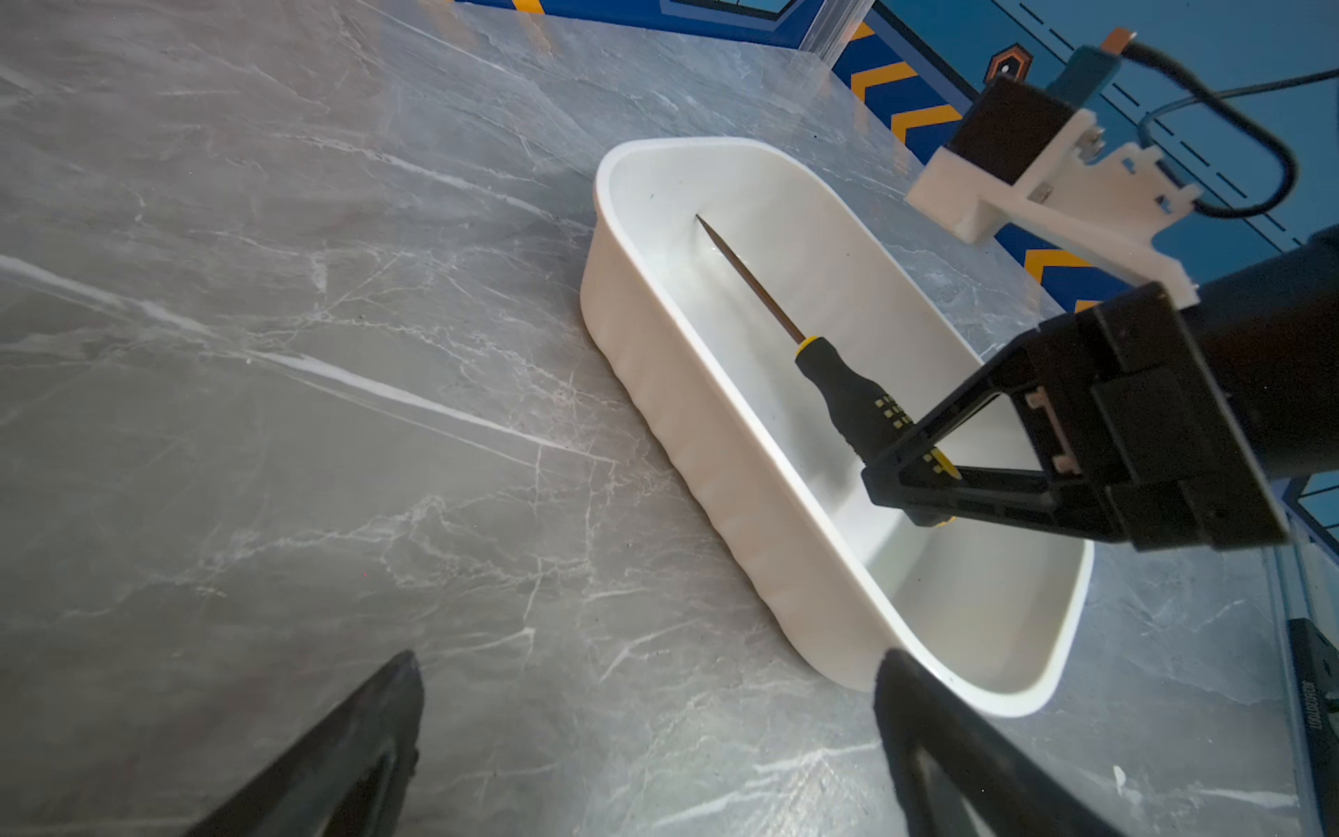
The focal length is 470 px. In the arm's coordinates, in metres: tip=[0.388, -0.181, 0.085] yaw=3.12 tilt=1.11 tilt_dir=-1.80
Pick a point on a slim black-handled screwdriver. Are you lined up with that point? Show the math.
Slim black-handled screwdriver: pixel (842, 385)
Going straight down, the gripper lands at: (564, 713)
Offset right in the picture ≈ 0.110 m
Offset up in the picture ≈ 0.125 m
Picture right, in the arm's axes = (cos(yaw), sin(yaw)) = (cos(3.12), sin(3.12)) = (-1.000, 0.022)
Picture up, in the arm's axes = (-sin(yaw), cos(yaw)) = (-0.022, -1.000)
Move = offset right × picture right + offset up × picture up = 0.110 × (-1.000, 0.022) + 0.125 × (-0.022, -1.000) = (-0.113, -0.123) m
Target = tip + move = (0.388, -0.181) + (-0.113, -0.123) = (0.275, -0.304) m
Length of the move = √((-0.113)² + (-0.123)²) = 0.167 m
Lined up (within 0.02 m)? 0.167 ≥ 0.02, so no
